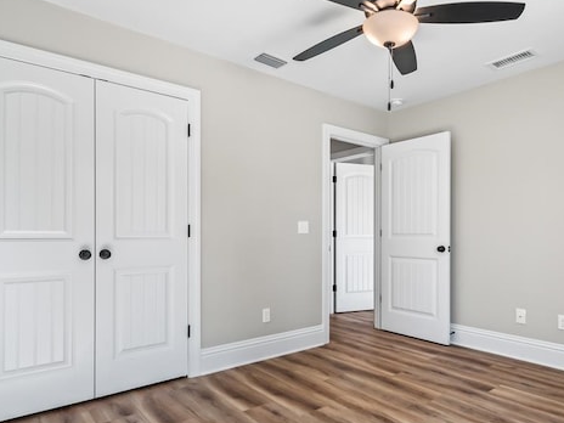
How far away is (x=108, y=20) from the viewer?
8.74 feet

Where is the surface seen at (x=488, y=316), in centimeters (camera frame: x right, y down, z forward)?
(199, 103, 373)

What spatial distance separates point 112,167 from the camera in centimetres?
260

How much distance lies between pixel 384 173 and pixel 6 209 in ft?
12.1

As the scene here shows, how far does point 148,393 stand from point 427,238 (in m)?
3.04

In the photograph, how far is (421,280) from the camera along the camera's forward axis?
4098 millimetres

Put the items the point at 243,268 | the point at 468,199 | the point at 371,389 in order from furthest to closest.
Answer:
the point at 468,199, the point at 243,268, the point at 371,389

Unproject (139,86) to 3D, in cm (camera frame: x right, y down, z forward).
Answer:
(-103, -89, 276)

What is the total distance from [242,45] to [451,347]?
3411 mm

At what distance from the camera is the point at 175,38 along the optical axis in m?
2.93

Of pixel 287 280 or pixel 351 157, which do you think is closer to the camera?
pixel 287 280

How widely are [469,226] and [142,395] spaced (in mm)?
3374

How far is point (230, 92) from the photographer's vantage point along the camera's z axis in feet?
10.9

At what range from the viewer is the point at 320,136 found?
157 inches

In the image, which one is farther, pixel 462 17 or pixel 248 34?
pixel 248 34

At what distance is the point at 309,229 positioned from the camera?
3.84m

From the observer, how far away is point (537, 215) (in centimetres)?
349

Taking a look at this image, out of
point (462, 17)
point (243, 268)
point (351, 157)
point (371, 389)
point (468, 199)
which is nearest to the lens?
point (462, 17)

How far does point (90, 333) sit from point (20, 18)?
201cm

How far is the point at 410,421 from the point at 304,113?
2.80 m

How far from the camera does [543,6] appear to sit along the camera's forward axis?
2.60 m

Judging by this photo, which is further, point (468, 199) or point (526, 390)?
point (468, 199)

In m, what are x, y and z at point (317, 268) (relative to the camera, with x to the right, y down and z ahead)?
(0.36, 0.58, 3.88)
